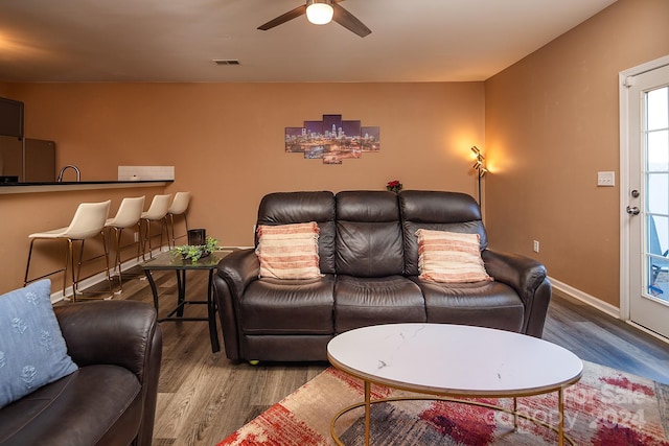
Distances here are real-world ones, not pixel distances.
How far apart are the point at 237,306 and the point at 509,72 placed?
471 centimetres

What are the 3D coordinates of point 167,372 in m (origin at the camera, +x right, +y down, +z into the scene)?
(-1.00, 0.89, 2.31)

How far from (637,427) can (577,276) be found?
226 cm

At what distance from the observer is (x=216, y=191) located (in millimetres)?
6008

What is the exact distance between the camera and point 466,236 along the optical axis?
2.81 m

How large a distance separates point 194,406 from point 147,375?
0.66 metres

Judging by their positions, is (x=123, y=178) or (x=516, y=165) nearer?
(x=516, y=165)

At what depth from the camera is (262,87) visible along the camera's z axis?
5.92 m

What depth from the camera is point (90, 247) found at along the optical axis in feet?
13.9

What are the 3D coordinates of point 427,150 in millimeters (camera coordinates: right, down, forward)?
(1443, -1125, 6023)

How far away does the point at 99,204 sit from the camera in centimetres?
345

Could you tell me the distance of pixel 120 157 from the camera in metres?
5.92

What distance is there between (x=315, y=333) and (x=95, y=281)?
327cm

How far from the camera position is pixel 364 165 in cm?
603

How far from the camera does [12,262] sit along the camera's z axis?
318 centimetres

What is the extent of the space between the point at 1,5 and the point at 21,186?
165 centimetres

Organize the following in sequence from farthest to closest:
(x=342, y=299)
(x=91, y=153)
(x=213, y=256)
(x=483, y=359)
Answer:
(x=91, y=153)
(x=213, y=256)
(x=342, y=299)
(x=483, y=359)

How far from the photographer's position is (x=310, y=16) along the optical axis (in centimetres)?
260

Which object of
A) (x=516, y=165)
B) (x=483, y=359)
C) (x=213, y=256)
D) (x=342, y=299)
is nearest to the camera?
(x=483, y=359)

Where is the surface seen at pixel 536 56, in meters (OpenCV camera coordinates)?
(2.31, -1.90, 4.41)

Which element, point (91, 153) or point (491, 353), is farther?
point (91, 153)

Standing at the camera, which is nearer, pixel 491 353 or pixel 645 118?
pixel 491 353

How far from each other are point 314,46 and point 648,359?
4078 mm
